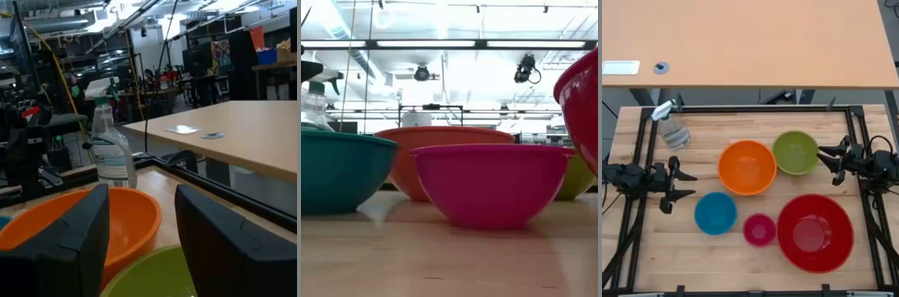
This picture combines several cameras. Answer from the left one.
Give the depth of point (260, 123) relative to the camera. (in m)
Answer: The range from the camera to point (260, 123) is 1.029 m.
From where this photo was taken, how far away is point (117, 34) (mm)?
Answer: In this image, the depth of point (117, 34) is roughly 5420 mm.
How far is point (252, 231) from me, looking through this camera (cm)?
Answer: The depth of point (252, 231) is 7.0 cm.
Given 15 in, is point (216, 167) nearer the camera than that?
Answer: No
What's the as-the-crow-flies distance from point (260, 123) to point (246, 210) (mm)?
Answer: The actual distance between point (260, 123) and point (246, 210) is close to 606 mm.
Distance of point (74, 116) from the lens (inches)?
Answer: Point (74, 116) is at a depth of 55.6 in.
